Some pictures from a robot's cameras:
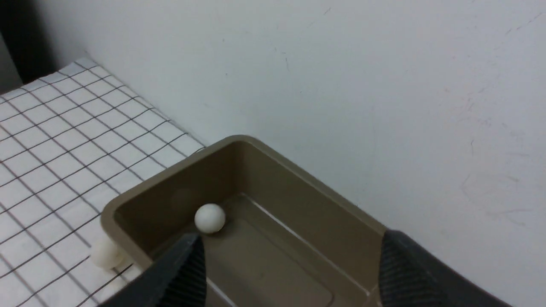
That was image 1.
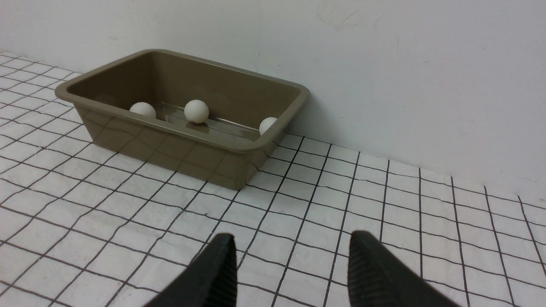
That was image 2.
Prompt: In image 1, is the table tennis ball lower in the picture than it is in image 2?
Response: yes

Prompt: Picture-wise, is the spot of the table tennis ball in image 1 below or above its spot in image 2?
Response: below

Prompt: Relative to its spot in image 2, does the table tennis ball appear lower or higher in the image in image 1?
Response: lower

